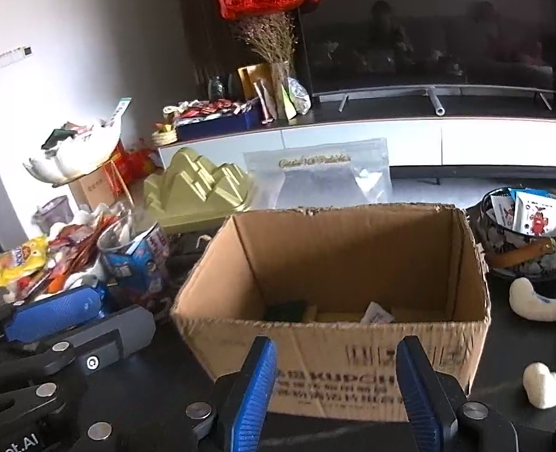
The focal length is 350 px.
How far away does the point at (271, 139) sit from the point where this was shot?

~140.4 cm

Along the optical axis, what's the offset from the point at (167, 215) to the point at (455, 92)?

~82.8 cm

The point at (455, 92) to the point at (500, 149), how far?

~38.8 cm

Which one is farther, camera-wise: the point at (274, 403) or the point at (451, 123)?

The point at (451, 123)

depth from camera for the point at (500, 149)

~112.6 cm

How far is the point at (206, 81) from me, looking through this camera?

~174.0 cm

